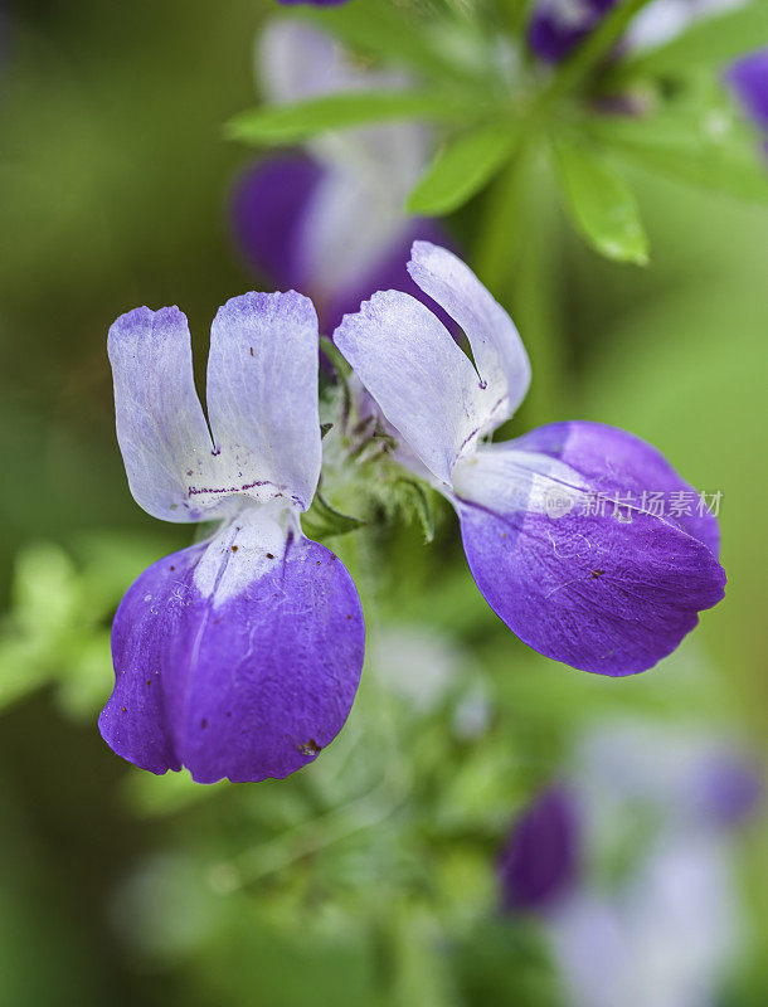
- Length of the straight line joining the flower cluster at 286,594 and the green leaf at 345,113, in mm?
- Approximately 28 mm.
- Length of the straight line joining the purple petal at 583,553 and the white flower petal at 159,413, in mm?
- Approximately 19 mm.
- gripper aperture needed for the purple petal at 583,553, in mm?
- Approximately 12 mm.
- Hey, how wide's the flower cluster at 286,594, in mm?
- Approximately 23 mm.
